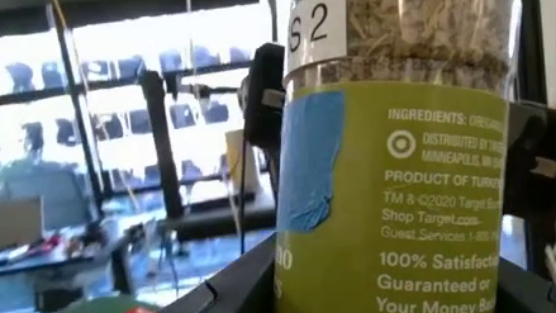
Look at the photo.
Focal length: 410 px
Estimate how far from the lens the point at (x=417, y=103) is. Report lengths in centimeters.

6.4 cm

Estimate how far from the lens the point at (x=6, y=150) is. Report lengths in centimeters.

326.9 cm

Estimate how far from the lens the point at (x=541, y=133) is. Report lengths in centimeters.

19.5 cm

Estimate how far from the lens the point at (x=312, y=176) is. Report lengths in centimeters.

7.1 cm

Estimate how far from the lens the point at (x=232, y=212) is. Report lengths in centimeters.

107.6 cm

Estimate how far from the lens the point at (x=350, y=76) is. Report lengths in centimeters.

6.9 cm

